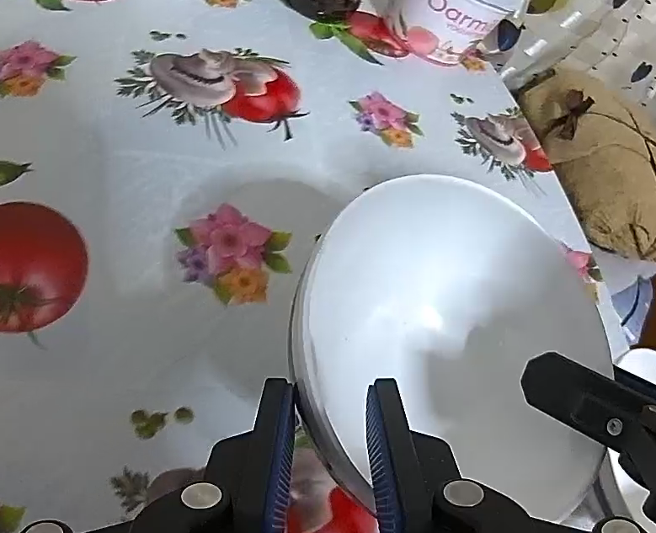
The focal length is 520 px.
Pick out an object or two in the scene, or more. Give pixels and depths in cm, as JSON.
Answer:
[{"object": "flowered tablecloth", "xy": [34, 119], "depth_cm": 24.3}, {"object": "white bowl", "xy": [456, 306], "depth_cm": 17.9}, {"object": "yogurt tub", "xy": [456, 2], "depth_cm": 37.7}]

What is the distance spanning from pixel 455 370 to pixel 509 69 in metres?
0.588

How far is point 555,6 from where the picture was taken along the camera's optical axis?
54.2cm

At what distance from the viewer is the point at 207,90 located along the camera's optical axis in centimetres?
30.4

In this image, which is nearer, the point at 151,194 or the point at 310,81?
the point at 151,194

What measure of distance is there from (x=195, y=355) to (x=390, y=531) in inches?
6.13

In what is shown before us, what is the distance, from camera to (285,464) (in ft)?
0.316

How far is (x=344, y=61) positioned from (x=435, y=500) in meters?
0.362

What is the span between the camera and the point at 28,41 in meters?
0.269

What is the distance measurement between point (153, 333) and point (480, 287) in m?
0.136

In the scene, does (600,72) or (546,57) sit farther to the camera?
(600,72)

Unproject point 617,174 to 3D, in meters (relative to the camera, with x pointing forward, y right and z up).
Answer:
(0.561, 0.356, 0.112)

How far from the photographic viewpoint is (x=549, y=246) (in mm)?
170

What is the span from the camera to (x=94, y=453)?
17.9cm

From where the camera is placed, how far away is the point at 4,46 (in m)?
0.259

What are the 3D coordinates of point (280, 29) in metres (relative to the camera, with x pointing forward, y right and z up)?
(0.373, -0.037, 0.185)

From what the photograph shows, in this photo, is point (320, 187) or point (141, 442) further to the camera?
point (320, 187)

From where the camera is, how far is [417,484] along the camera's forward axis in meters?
0.080
